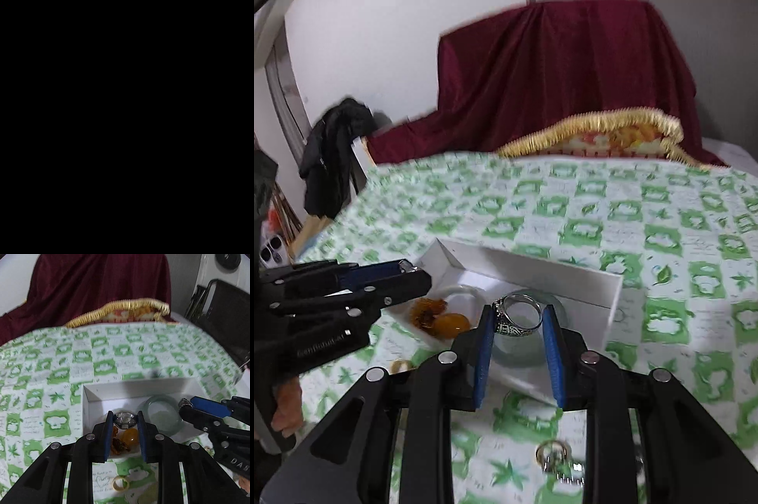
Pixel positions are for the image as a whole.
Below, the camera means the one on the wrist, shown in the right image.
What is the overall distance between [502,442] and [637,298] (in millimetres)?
159

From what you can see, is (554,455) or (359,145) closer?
(554,455)

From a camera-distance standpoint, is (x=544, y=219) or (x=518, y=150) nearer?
(x=544, y=219)

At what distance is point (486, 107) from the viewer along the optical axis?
14.56 inches

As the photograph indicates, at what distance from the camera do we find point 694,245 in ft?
0.644

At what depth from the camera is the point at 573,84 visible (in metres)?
0.296

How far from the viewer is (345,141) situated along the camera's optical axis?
30.07 inches

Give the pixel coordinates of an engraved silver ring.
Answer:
(518, 322)

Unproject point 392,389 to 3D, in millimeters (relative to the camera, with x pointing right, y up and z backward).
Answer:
(-38, -46, -64)

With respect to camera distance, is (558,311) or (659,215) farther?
(659,215)

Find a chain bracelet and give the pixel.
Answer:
(554,457)

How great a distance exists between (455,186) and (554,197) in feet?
0.639

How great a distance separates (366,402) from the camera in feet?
0.163

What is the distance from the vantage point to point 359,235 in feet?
1.262

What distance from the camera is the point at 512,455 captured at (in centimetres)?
11.9

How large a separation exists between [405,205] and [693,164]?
53.7 centimetres

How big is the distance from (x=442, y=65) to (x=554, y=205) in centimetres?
35.9

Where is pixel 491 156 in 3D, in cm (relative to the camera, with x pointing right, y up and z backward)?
(-3.0, 18.9, -44.5)

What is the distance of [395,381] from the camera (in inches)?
2.66
